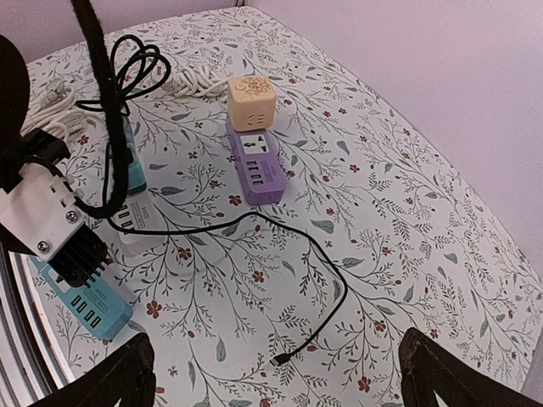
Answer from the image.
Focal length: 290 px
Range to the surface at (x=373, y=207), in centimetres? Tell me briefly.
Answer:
The range from the camera to the surface at (x=373, y=207) is 41.3 centimetres.
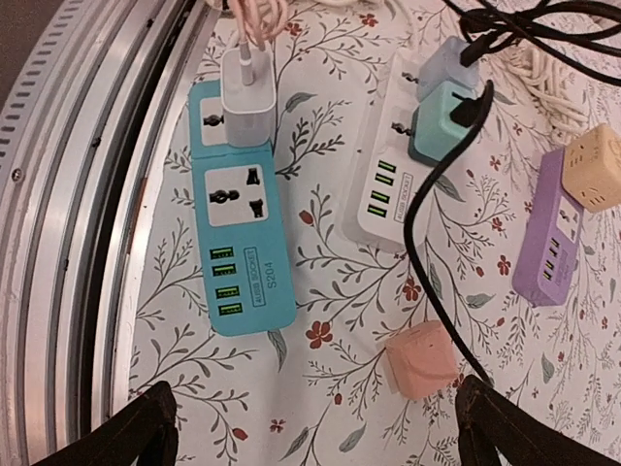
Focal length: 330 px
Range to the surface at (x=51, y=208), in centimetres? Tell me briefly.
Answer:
The range from the camera to the surface at (x=51, y=208) is 18.5 centimetres.
